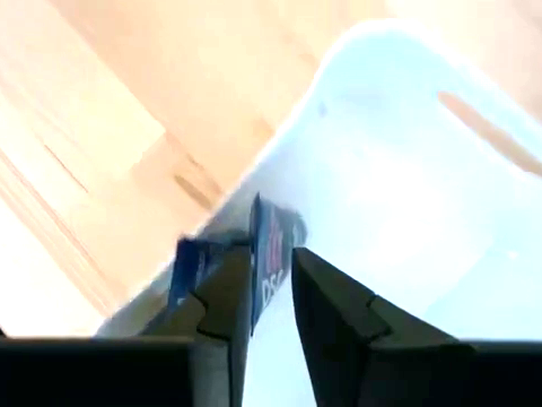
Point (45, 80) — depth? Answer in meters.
It's 0.227 metres away.
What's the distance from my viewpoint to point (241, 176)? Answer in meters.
The depth is 0.223 metres.
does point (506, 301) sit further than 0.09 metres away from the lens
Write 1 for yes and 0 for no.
1
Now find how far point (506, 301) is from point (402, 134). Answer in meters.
Around 0.108 metres.
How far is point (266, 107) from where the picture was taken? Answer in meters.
Roughly 0.219 metres from the viewpoint.
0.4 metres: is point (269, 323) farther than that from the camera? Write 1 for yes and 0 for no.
0
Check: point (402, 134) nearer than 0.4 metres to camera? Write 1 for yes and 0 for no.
1
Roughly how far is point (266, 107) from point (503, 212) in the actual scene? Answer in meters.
That's roughly 0.144 metres.
